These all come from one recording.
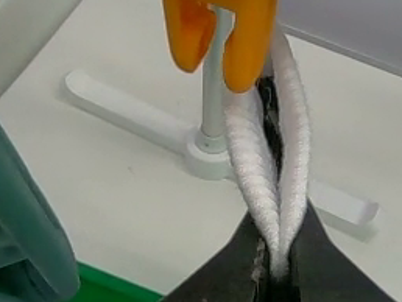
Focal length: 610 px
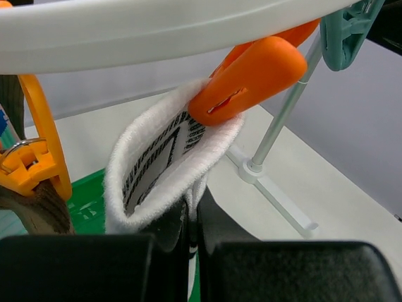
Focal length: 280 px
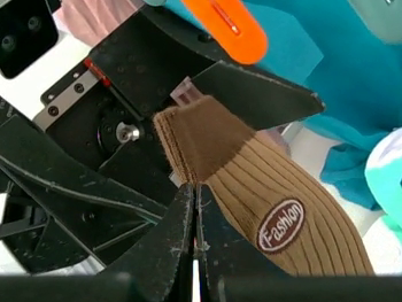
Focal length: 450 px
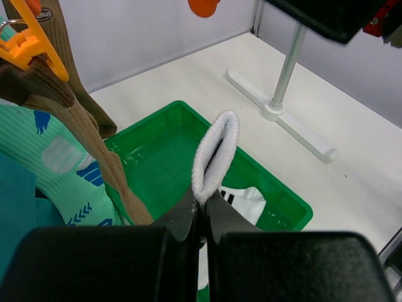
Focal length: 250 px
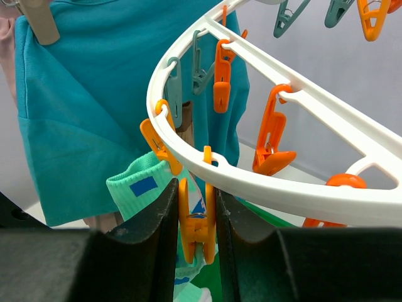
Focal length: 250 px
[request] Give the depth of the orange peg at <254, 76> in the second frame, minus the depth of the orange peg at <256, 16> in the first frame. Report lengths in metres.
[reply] -0.027 m
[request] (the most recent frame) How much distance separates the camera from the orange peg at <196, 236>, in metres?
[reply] Approx. 0.134 m
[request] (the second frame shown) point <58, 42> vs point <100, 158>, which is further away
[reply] Point <100, 158>
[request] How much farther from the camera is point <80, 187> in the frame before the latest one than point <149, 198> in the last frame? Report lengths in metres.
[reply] 0.124 m
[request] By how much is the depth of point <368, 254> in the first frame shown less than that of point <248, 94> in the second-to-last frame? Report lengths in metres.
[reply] 0.097 m
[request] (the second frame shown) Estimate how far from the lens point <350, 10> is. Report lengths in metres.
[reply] Approx. 0.123 m
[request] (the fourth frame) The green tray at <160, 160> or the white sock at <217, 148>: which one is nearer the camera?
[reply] The white sock
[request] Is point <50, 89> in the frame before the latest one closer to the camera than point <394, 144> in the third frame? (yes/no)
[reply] Yes
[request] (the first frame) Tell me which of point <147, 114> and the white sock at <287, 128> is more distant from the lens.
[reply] Point <147, 114>
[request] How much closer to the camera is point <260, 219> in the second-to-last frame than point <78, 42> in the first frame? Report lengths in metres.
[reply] 0.301 m
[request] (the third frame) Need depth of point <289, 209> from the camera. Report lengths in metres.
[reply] Approx. 0.159 m
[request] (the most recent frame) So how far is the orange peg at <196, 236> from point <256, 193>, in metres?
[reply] Approx. 0.051 m
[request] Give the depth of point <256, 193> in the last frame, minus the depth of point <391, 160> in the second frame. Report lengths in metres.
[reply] -0.584 m
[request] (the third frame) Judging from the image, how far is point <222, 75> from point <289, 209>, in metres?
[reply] Approx. 0.114 m
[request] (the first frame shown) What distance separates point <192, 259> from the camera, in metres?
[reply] Approx. 0.563 m
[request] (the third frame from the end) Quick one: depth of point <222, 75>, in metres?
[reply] Approx. 0.252 m
